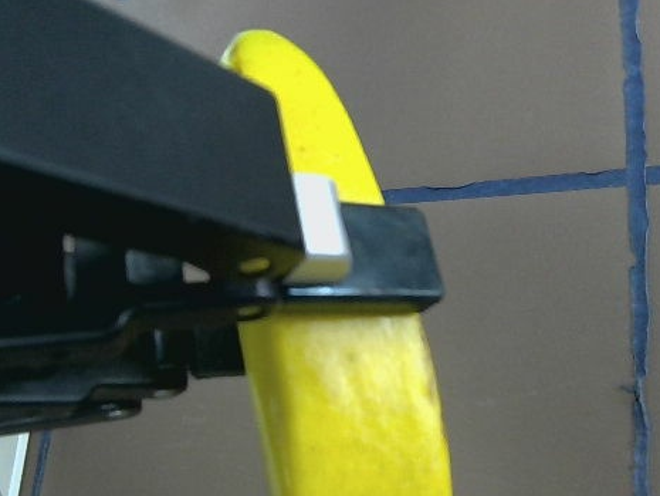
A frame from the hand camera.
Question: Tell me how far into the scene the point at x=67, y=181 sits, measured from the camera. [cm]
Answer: Estimated at 6.2 centimeters.

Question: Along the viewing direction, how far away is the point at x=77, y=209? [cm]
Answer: 6.7 centimeters from the camera.

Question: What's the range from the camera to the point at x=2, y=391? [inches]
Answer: Depth: 4.3 inches.

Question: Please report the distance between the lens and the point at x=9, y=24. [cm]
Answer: I'd estimate 6.2 centimeters.

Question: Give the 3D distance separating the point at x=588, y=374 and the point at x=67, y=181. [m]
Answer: About 0.322 meters apart.

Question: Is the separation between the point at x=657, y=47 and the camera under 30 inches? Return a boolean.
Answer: true

